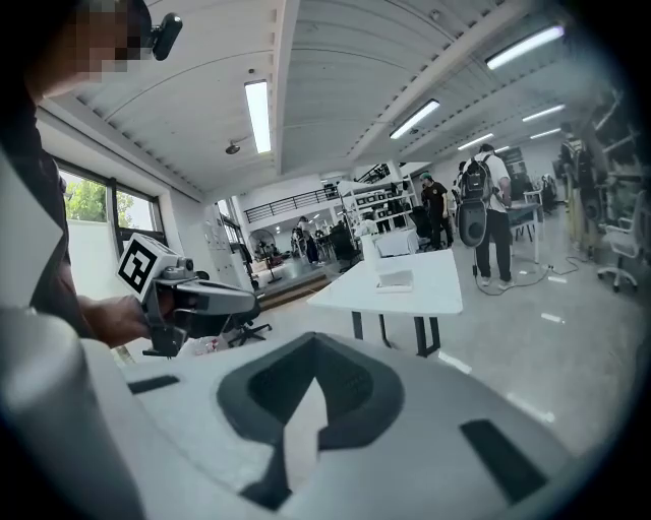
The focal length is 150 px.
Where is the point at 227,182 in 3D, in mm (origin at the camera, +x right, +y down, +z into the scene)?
(-2016, -1680, 2870)

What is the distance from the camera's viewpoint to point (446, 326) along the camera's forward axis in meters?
1.07

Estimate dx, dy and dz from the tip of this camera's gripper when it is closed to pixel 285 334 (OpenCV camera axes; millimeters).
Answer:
(-436, 958, 1763)

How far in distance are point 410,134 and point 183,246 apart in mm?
5375

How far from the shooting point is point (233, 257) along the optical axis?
9.699 ft

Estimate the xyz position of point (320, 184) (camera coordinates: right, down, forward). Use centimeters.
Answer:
(6.5, -237.9, 461.4)

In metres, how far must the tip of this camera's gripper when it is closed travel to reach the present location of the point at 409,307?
0.51

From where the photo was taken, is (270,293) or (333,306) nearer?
(333,306)

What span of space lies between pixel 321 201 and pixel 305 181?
0.82 m

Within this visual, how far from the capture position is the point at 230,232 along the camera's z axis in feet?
14.71

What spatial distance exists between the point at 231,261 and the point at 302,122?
9.224ft

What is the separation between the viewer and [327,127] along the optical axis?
2227 millimetres

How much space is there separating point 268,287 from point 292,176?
2743mm

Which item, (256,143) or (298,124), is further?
(298,124)

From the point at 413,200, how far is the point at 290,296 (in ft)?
13.97

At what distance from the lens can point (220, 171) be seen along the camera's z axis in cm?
237.4

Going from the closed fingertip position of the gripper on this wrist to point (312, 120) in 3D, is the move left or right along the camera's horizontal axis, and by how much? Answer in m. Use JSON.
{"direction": "left", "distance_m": 0.090}

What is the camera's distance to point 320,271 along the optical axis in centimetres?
366.3

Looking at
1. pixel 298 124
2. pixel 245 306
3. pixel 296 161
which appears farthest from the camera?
pixel 296 161

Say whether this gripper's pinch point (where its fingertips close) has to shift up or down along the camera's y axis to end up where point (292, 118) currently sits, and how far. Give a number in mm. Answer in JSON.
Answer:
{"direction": "up", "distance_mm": 2156}

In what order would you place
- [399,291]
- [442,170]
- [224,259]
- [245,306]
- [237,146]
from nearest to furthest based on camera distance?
1. [245,306]
2. [399,291]
3. [237,146]
4. [224,259]
5. [442,170]

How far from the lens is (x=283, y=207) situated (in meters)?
4.46

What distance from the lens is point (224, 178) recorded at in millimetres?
2662

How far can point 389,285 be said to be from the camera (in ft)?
2.15

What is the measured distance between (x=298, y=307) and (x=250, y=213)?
10.761 ft

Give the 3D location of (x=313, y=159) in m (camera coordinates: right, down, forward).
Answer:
(-0.122, -2.384, 3.318)

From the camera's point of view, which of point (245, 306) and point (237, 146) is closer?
point (245, 306)
